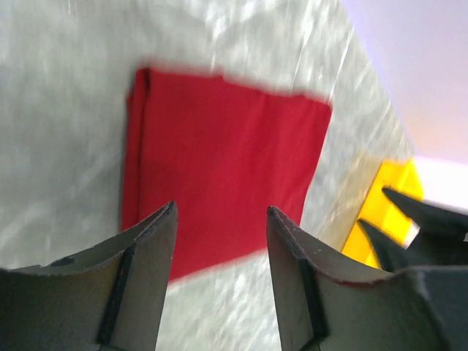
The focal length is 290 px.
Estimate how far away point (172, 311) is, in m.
0.341
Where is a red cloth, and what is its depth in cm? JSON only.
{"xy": [221, 148], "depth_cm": 30.3}
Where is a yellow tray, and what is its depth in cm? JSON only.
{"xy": [379, 211], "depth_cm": 62.4}
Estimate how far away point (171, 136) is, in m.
0.259
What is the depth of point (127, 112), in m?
0.236
